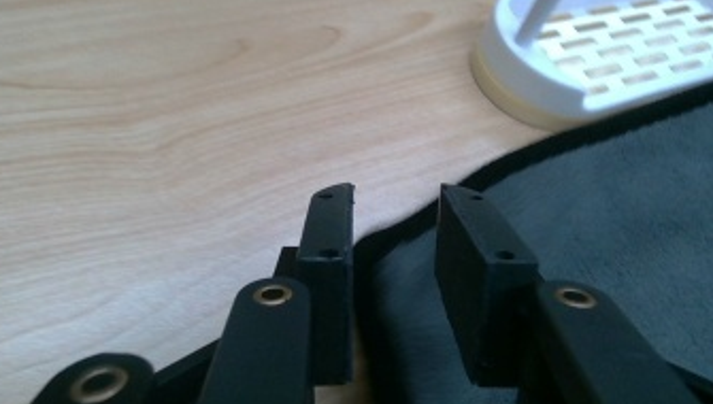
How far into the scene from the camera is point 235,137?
0.17 metres

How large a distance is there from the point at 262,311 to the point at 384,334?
0.206ft

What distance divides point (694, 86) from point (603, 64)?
0.04 metres

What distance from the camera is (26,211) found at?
140 mm

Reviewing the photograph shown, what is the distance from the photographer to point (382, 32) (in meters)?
0.21

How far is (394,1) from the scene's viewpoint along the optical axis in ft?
0.75

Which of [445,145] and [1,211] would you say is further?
[445,145]

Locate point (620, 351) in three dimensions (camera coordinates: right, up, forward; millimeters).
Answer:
(33, -19, 58)

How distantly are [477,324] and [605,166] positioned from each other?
13.7 cm

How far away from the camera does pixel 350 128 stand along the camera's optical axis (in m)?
0.18

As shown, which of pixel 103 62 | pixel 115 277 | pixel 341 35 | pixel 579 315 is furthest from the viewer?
pixel 341 35

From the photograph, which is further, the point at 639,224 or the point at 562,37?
the point at 562,37

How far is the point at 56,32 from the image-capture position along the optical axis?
181 millimetres

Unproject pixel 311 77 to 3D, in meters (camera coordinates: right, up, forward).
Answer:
(-0.019, 0.051, 0.190)

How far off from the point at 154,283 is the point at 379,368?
0.07 metres

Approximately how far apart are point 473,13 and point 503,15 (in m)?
0.05

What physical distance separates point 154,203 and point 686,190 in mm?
202

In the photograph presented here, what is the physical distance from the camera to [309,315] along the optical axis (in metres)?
0.07

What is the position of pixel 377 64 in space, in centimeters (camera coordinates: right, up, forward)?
(0.9, 6.0, 20.1)

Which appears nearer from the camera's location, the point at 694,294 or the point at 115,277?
the point at 115,277

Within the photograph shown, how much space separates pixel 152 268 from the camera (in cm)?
13.8

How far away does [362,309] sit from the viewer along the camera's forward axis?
0.421ft

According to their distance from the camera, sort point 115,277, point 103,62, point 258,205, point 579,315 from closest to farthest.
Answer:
point 579,315
point 115,277
point 258,205
point 103,62
